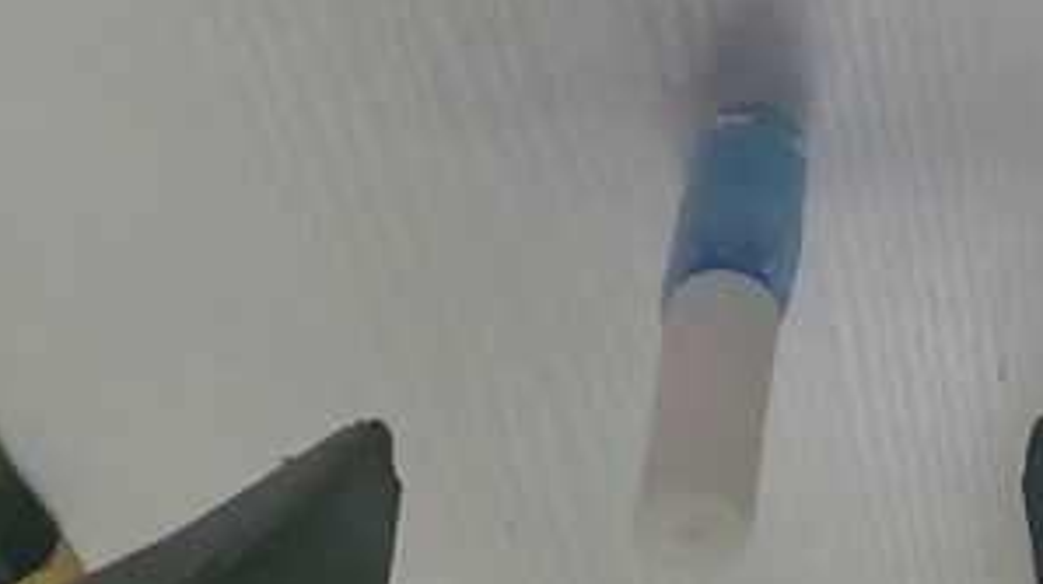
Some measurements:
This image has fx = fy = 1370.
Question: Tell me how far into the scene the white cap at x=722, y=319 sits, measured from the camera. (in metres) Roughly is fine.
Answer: 0.19 m

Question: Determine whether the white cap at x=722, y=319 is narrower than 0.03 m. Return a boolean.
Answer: true

